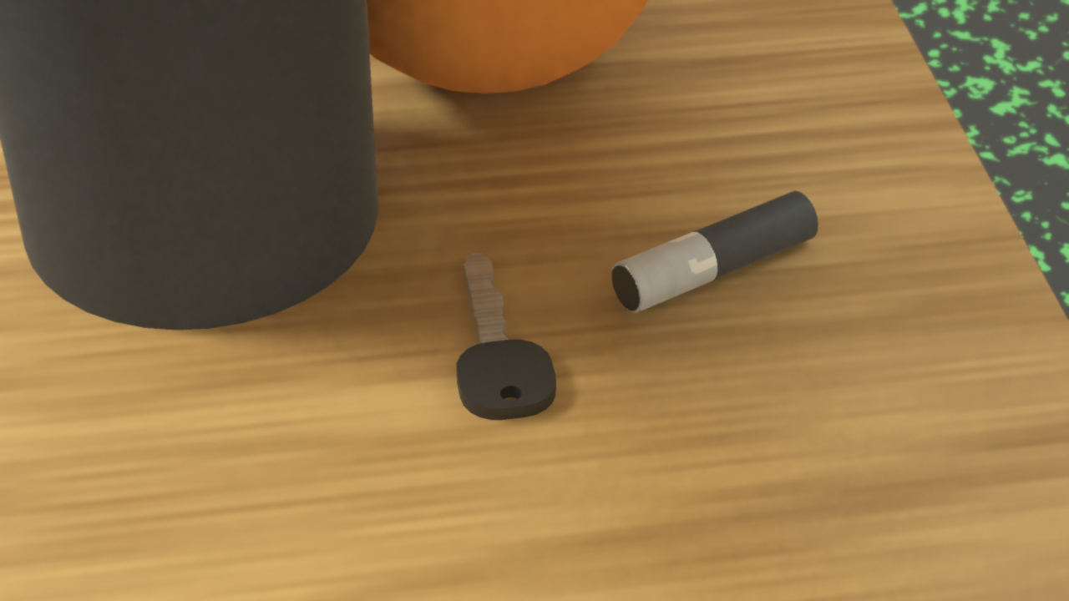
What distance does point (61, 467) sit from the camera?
333mm

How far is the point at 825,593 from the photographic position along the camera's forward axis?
1.029 feet

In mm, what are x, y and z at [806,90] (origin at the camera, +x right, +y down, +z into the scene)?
(62, -48, 423)

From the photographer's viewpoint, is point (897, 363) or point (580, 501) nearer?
point (580, 501)

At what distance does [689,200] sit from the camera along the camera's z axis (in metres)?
0.39

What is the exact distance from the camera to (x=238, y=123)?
332 mm

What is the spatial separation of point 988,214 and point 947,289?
27 millimetres

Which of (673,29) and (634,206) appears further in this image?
(673,29)

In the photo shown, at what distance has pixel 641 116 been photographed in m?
0.41

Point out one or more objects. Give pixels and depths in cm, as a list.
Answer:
- key [500,358]: 35.1 cm

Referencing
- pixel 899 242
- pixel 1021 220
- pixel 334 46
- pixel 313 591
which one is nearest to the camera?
pixel 313 591

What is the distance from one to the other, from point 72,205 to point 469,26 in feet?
0.29

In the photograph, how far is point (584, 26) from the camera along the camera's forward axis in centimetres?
38.7

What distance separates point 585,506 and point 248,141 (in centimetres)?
8.9

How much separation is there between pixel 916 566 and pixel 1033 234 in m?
0.36

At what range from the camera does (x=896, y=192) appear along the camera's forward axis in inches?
15.56

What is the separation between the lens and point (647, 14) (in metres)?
0.45

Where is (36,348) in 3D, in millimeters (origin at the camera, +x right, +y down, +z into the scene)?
(-95, 9, 356)
